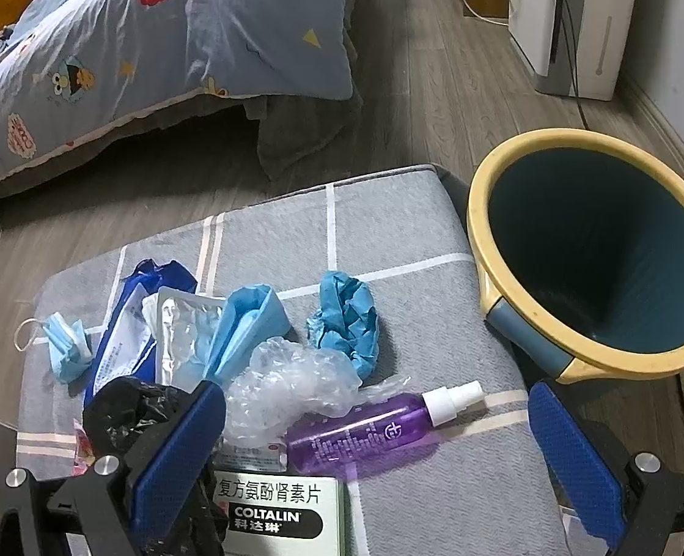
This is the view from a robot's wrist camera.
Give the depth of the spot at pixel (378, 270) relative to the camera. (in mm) 304
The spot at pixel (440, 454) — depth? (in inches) 8.6
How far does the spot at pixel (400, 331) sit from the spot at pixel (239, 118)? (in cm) 87.1
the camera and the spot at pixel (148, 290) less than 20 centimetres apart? No
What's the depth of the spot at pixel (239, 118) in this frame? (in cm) 93.0
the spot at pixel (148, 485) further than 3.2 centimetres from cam Yes
